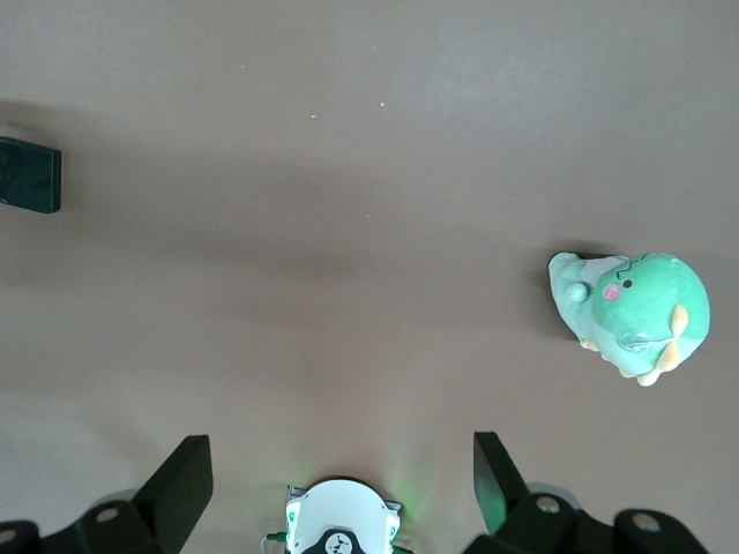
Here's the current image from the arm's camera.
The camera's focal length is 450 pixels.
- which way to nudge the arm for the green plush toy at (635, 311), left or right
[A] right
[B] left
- [A]
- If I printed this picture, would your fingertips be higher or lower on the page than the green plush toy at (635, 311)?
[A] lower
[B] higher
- [A]
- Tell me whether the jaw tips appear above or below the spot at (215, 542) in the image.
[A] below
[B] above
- [B]
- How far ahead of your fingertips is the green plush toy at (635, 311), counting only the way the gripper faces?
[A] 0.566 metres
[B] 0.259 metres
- [B]
